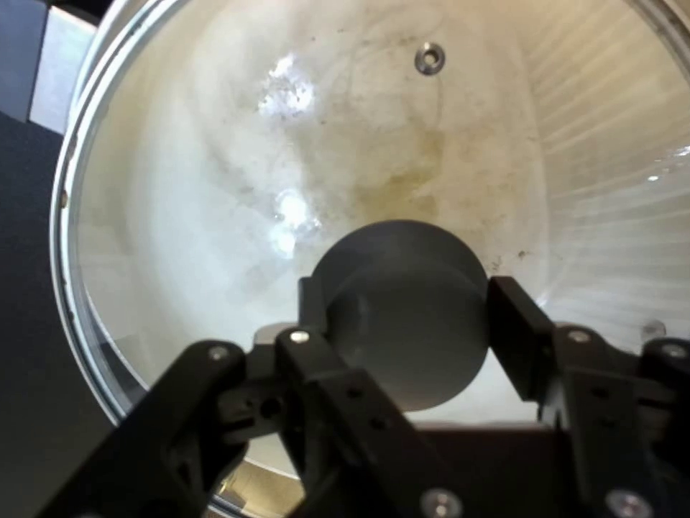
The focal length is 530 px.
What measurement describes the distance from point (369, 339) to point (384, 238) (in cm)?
3.2

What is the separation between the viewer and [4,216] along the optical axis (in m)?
0.276

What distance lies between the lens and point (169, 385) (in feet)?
0.339

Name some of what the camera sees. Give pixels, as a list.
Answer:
- glass lid (345, 180)

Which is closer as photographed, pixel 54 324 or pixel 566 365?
pixel 566 365

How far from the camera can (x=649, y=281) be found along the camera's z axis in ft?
0.713

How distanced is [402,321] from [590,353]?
54mm

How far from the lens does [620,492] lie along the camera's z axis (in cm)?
7.3

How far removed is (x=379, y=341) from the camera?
0.532 feet

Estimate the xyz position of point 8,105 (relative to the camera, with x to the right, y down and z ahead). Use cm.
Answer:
(-13.2, -6.0, 19.9)

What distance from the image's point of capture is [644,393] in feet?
0.387

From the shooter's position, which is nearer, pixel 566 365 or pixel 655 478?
pixel 655 478

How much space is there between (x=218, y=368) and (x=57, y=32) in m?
0.156

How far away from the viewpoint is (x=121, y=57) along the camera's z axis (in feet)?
0.605

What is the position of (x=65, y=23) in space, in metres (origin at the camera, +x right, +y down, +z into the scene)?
(-0.103, -0.087, 0.188)

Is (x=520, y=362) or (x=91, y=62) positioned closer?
(x=520, y=362)

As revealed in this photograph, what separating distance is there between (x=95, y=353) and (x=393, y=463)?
18.0 centimetres

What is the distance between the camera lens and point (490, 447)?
3.67 inches
